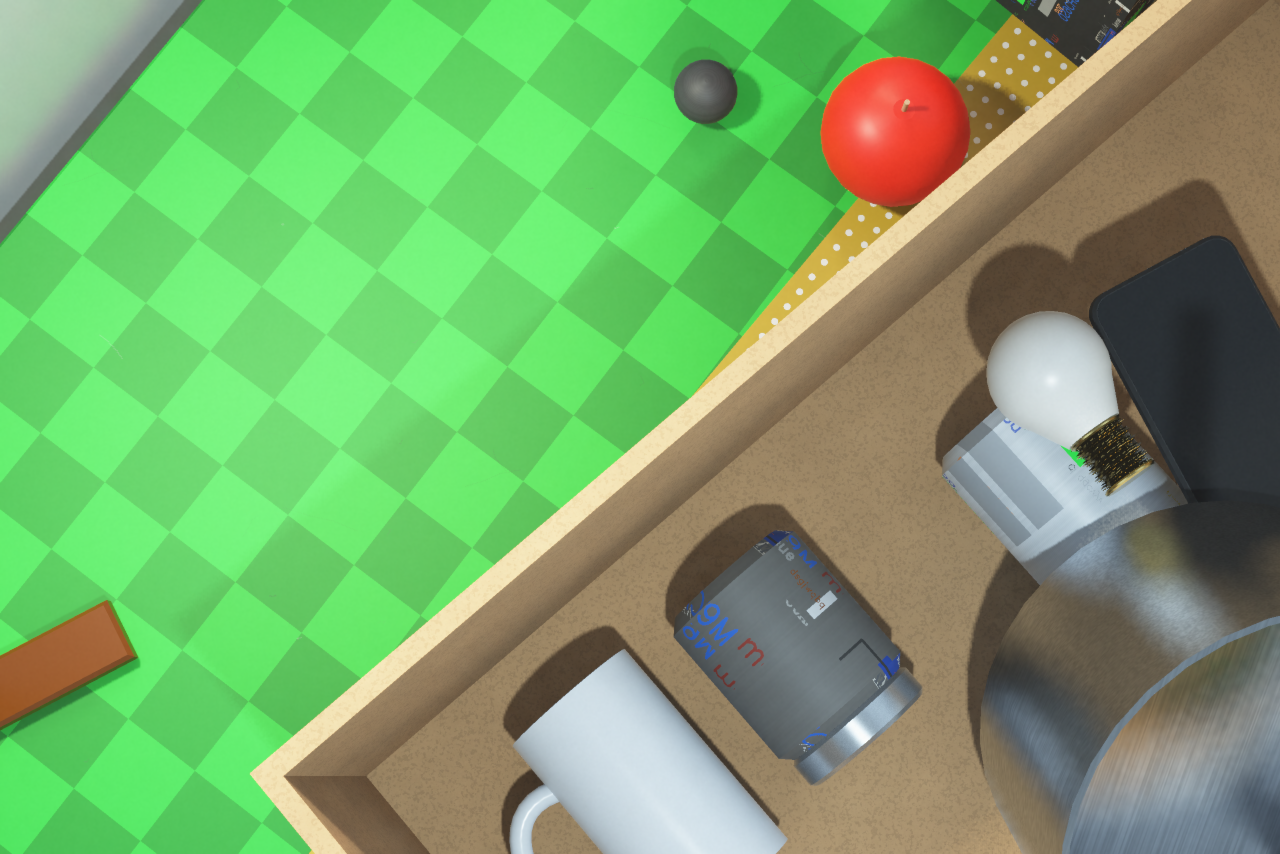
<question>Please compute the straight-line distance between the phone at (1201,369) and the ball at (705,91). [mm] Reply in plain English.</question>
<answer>My estimate is 267 mm.</answer>
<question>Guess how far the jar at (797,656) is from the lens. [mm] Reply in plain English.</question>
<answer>About 851 mm.</answer>
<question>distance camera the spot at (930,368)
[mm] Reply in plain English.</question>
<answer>947 mm or so.</answer>
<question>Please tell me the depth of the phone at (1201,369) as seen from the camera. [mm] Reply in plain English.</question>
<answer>Somewhere near 858 mm.</answer>
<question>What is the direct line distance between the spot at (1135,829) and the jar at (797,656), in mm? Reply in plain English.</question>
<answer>roughly 175 mm</answer>
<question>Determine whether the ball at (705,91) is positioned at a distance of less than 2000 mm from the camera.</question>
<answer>yes</answer>
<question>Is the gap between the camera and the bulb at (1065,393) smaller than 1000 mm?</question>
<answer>yes</answer>
